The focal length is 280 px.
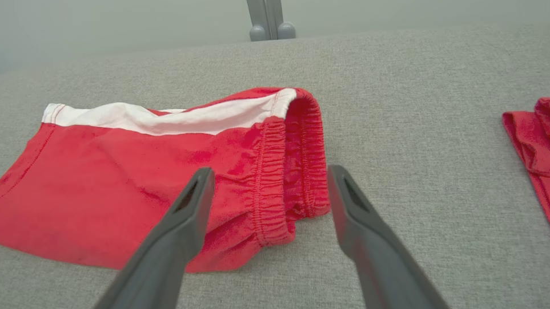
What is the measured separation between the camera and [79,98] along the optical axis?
1.136 feet

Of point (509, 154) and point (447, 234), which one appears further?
point (509, 154)

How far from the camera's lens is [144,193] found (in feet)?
0.707

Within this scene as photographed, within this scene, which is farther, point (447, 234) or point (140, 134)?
point (140, 134)

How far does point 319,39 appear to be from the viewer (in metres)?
0.377

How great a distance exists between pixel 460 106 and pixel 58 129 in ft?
1.346

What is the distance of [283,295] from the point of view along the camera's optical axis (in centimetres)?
18.4

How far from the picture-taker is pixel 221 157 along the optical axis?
0.206m

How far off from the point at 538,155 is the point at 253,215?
208 mm

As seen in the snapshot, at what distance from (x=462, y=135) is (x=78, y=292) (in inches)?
12.95

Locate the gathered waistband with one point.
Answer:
(288,177)

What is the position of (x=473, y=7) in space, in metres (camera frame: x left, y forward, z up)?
(-0.397, 0.566, 0.296)

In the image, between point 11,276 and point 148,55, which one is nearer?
point 11,276

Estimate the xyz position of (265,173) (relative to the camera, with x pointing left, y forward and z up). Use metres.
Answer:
(0.006, 0.173, -0.012)

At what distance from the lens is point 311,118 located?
0.201 metres

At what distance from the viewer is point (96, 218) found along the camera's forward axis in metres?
0.211

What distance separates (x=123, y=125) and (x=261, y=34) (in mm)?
491

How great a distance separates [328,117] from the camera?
26.8 centimetres
